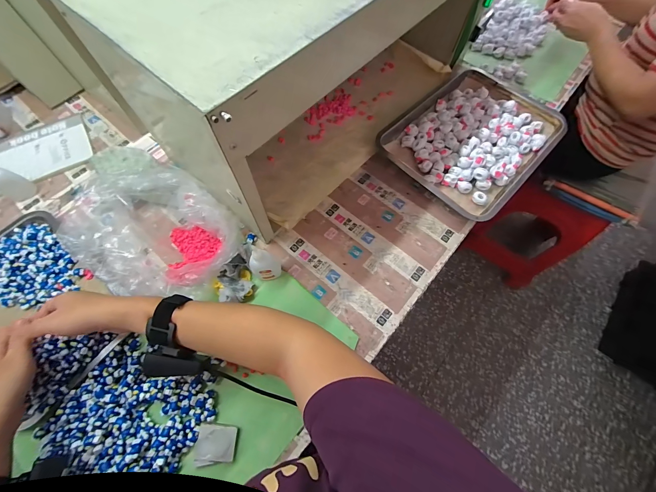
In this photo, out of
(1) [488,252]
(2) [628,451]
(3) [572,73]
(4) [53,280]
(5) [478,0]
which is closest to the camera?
(4) [53,280]

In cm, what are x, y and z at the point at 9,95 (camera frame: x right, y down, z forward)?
(-74.8, -35.2, 65.9)

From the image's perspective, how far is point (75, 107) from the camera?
627mm

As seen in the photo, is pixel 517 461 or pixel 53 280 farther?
pixel 517 461

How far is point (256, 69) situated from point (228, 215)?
0.814ft

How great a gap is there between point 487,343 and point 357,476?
1.056 m

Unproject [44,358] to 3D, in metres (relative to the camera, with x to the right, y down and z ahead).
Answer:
(-0.380, 0.151, 0.377)

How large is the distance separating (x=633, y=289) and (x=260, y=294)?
1.335m

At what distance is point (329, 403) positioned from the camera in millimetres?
223

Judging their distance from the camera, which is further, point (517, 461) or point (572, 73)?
point (517, 461)

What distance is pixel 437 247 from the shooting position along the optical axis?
490 mm

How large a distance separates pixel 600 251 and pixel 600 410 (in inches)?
23.53

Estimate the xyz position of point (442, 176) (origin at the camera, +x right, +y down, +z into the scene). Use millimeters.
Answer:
(213, -130, 524)

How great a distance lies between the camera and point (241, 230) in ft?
1.630

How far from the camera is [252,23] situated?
0.932 ft

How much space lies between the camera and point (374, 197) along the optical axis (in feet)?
1.744

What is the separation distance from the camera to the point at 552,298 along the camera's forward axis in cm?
106.9

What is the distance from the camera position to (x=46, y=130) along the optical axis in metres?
0.611

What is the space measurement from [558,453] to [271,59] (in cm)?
127.4

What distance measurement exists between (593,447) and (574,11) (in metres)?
1.181

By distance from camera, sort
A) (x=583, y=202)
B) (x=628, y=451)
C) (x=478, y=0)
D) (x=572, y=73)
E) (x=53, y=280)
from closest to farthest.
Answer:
(x=53, y=280) → (x=478, y=0) → (x=572, y=73) → (x=583, y=202) → (x=628, y=451)

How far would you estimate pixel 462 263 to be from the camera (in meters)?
1.240
